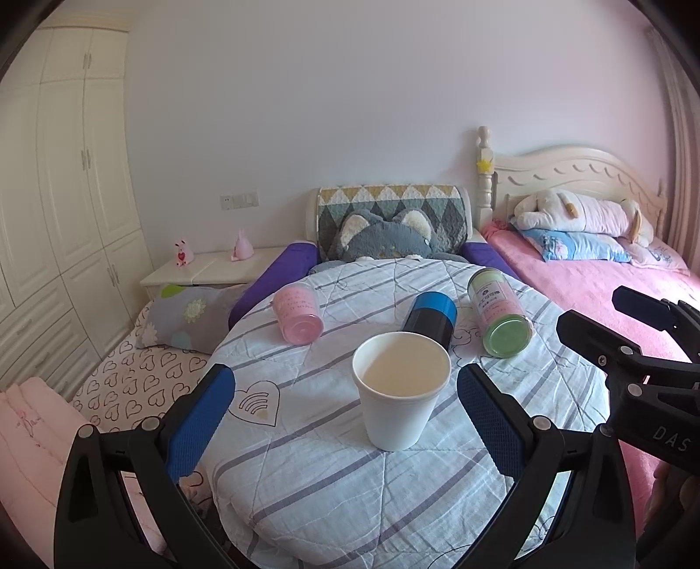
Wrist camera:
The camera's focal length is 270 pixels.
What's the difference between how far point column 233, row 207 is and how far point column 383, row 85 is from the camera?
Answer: 408mm.
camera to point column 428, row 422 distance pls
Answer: 229mm.
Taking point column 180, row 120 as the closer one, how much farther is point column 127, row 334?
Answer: 251mm.
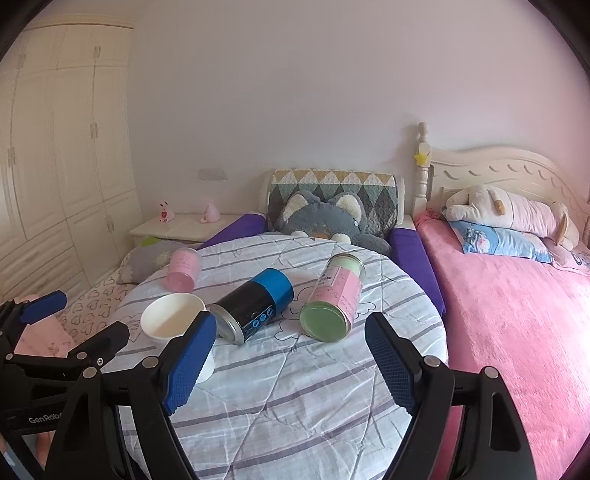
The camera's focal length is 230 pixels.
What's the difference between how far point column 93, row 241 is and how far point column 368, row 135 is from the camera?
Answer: 243mm.
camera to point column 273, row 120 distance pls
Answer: 1240mm.
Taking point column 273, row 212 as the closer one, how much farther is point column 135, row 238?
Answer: 272mm.
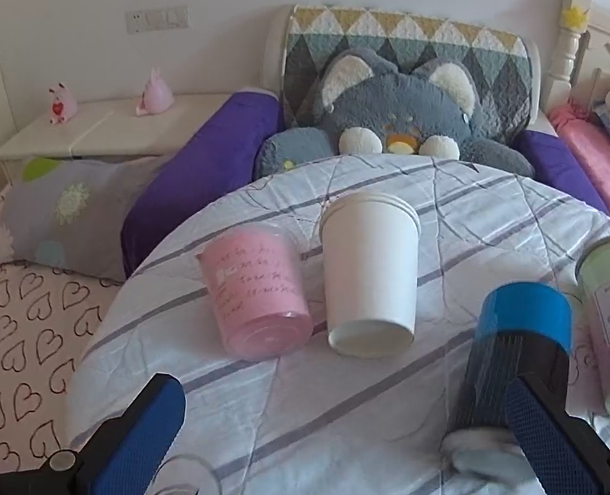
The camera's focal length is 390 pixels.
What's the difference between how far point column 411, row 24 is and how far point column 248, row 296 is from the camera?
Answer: 681mm.
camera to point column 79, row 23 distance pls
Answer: 1127mm.
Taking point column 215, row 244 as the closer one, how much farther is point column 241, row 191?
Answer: 144mm.
